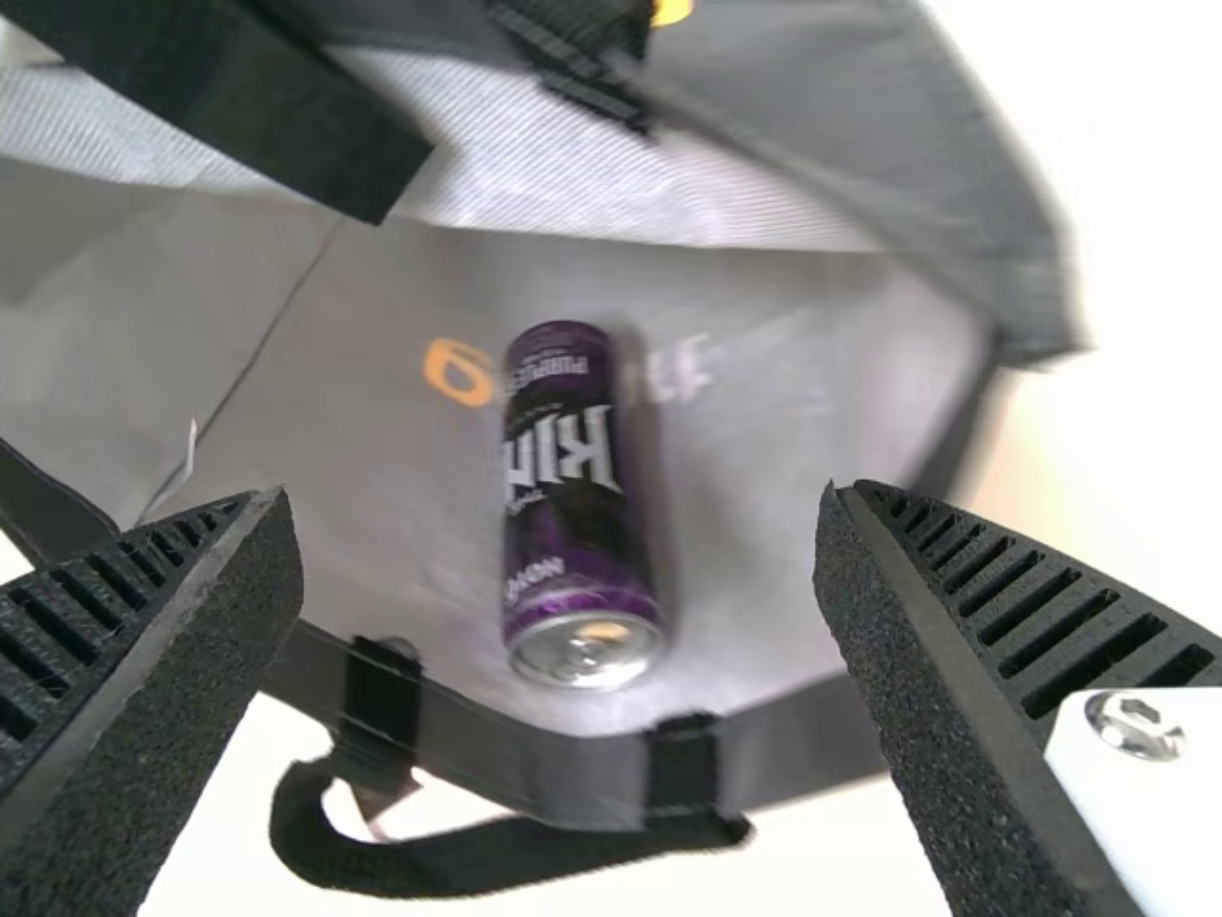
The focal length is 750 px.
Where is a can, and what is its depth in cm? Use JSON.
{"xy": [583, 621], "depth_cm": 24.5}
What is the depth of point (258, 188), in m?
0.167
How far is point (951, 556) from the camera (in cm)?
9.1
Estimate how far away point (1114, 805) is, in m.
0.057
